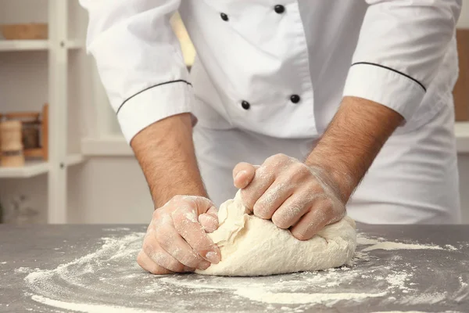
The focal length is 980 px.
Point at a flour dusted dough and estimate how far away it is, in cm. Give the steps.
Position in the image: (275, 245)
Opposite edges: (214, 242), (353, 250)
Apparent size = sqrt((353 - 214)^2 + (250 - 242)^2) = 139 px
Real size: about 21.0 cm
Depth = focal length * real size / apparent size = 980 * 21.0 / 139 = 148.1 cm
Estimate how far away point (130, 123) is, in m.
1.776
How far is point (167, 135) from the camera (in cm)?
173.3
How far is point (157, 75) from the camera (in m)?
1.789
